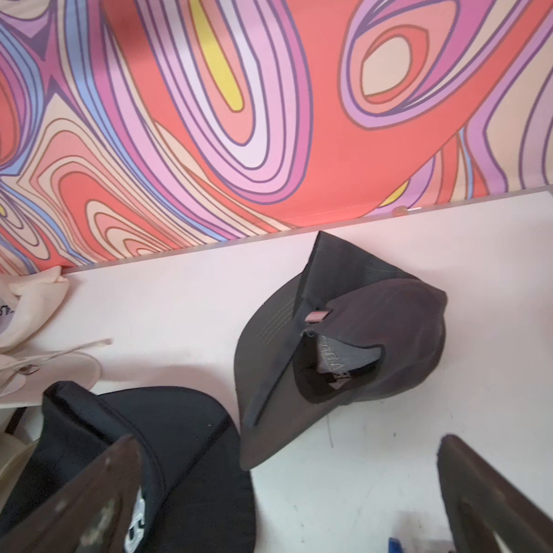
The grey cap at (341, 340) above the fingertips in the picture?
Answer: Yes.
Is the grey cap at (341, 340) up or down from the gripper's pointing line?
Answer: Shift down.
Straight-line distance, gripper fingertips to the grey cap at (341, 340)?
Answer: My estimate: 132 mm.
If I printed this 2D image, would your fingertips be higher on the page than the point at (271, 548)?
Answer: Yes.
